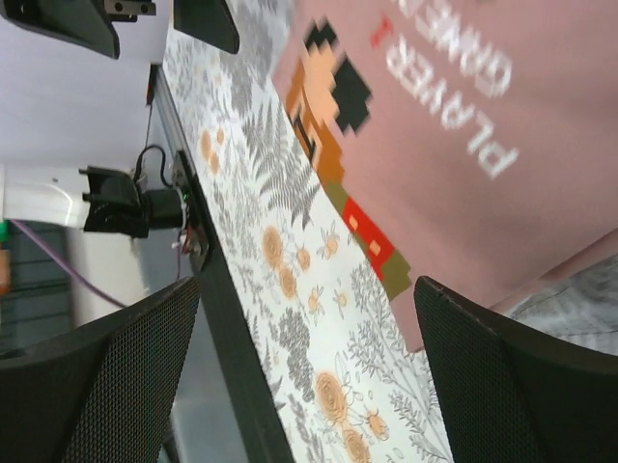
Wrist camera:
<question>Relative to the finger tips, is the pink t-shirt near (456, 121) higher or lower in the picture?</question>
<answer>higher</answer>
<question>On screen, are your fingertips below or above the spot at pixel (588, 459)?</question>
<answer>above</answer>
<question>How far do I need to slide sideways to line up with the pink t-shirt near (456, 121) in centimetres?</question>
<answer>6.4 cm to the right</answer>
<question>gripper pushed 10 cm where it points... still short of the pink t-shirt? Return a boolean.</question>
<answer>false</answer>
